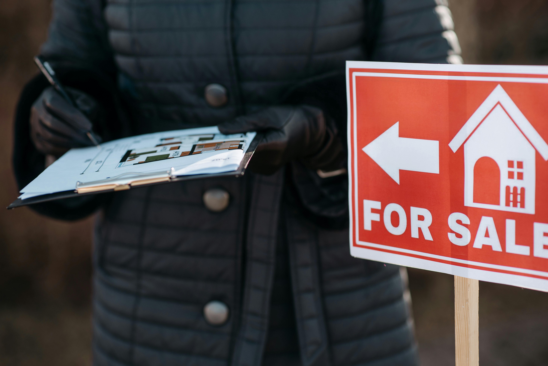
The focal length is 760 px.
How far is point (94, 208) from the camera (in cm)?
114.5
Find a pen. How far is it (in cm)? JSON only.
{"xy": [59, 87], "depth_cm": 101.2}
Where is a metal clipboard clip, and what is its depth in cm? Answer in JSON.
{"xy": [124, 182], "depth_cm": 78.9}
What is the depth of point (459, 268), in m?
0.781
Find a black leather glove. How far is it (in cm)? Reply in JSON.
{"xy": [290, 138], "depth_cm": 92.3}
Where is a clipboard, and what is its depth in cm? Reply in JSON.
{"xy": [136, 181], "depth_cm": 79.0}
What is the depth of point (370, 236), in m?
0.839
